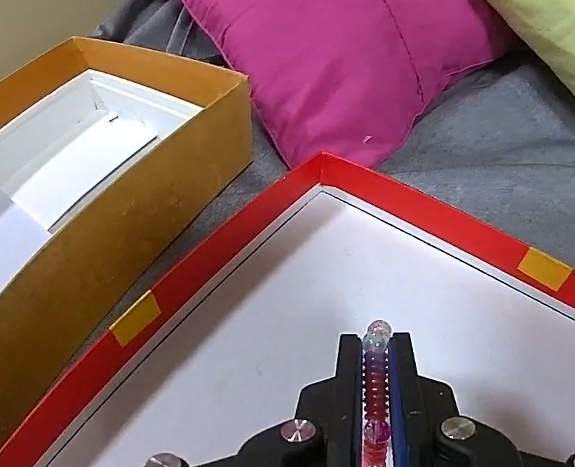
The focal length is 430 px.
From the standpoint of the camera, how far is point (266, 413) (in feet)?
0.547

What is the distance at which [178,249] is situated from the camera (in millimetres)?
232

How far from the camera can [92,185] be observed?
0.256m

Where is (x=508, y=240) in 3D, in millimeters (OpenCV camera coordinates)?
(106, 4, 190)

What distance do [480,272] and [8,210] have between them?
296mm

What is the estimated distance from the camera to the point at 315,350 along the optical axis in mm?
185

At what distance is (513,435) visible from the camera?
0.491ft

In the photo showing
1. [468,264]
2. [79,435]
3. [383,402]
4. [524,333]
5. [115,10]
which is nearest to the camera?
[383,402]

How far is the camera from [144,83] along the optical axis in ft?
0.917

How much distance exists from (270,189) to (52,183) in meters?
0.157

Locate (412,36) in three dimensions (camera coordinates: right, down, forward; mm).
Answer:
(87, -146, 283)

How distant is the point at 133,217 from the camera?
7.79 inches

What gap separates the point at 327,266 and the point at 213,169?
0.280 feet

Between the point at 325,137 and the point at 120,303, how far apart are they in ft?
0.509

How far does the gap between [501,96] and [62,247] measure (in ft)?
1.122

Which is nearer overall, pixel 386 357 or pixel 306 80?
pixel 386 357

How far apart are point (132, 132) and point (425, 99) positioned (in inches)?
8.68

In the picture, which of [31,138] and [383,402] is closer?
[383,402]

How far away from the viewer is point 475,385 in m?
0.168

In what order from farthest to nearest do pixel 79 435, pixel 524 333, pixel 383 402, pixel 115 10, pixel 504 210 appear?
pixel 115 10
pixel 504 210
pixel 524 333
pixel 79 435
pixel 383 402

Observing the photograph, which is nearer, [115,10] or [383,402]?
[383,402]

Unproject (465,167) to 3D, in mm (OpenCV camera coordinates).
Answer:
(113, -43, 258)

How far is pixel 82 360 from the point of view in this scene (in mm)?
155
